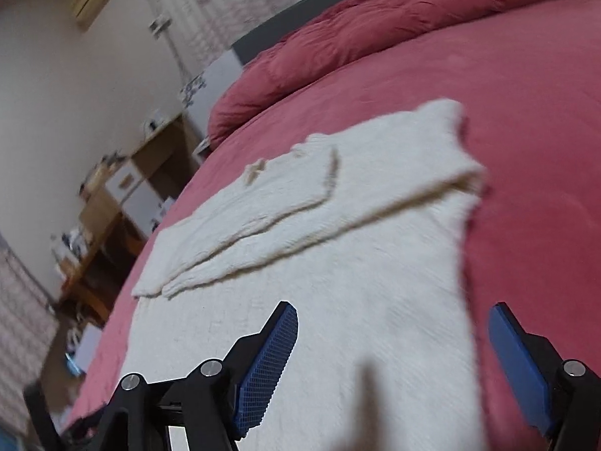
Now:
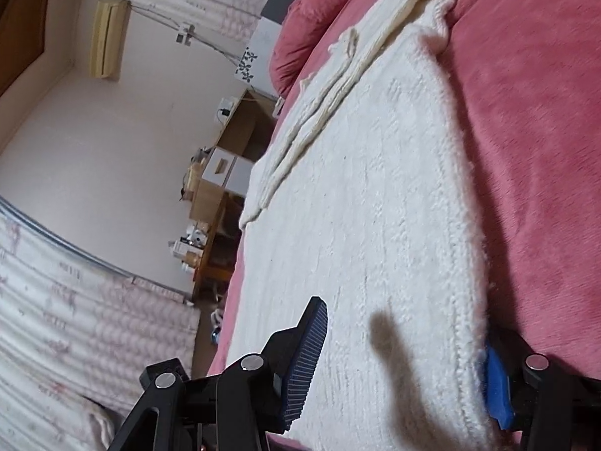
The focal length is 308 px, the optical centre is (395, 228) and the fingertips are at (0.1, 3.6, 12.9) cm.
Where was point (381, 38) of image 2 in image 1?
[384, 207]
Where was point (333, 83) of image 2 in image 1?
[295, 211]
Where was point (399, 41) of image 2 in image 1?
[407, 224]
